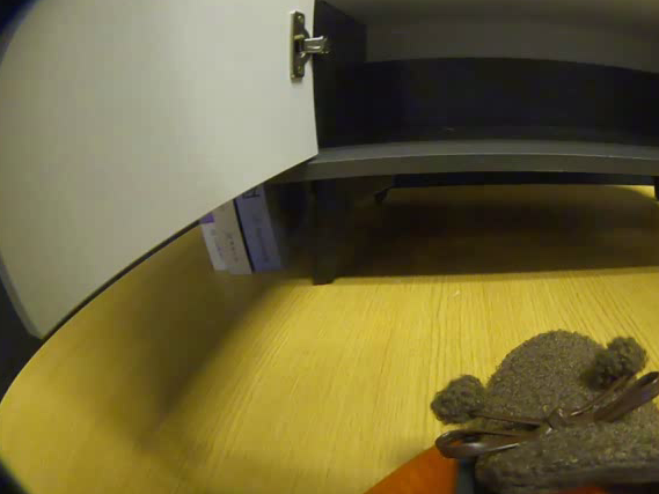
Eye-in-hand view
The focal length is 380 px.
- Camera distance of the spot at (359, 434) in cm? No need to be exact. Tell me briefly.
- 19 centimeters from the camera.
- What is the Euclidean distance between the spot at (359, 434) and the spot at (541, 17) in cm? No need to be exact. Tell me briefly.
- About 56 centimeters.
- depth from camera for the spot at (214, 393)
[cm] No need to be exact. Tell me briefly.
- Around 24 centimeters.
- distance camera the spot at (388, 201)
[cm] No need to be exact. Tell me briefly.
- Maybe 56 centimeters.
